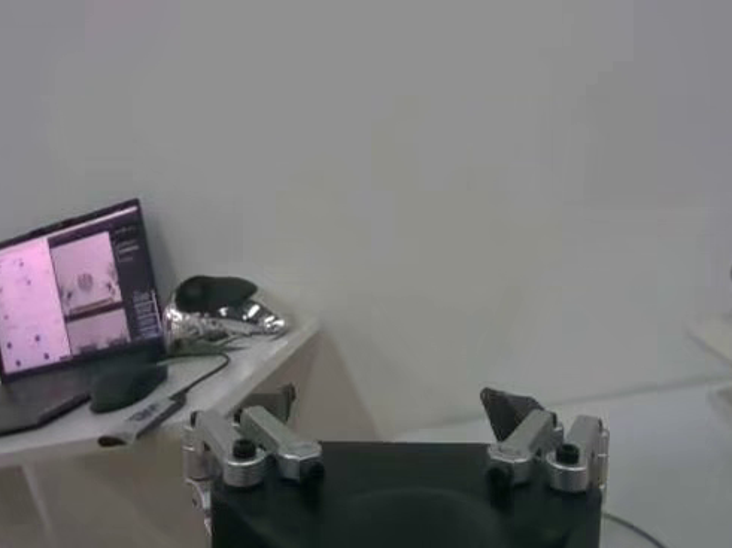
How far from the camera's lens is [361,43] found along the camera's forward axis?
2.321 ft

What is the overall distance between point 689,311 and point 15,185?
1.11m

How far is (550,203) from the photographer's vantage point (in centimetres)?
68.6

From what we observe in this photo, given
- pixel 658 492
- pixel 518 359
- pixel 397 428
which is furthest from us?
pixel 397 428

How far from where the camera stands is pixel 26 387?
29.99 inches

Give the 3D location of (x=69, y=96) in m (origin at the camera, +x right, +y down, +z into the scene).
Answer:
(-0.497, -0.298, 0.823)

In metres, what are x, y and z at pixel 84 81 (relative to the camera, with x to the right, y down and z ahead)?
(-0.466, -0.319, 0.812)

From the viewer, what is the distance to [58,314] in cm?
84.3

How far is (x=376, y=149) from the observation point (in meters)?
0.73

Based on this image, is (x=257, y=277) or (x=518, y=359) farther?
(x=257, y=277)

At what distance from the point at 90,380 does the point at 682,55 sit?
909 mm

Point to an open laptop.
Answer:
(58, 306)

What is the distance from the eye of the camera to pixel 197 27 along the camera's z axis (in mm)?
756

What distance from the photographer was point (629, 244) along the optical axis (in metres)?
0.67

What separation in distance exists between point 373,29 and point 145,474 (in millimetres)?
866

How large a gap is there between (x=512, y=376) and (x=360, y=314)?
0.819 ft

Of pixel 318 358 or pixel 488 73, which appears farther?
pixel 318 358

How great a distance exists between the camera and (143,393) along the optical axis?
0.56 metres
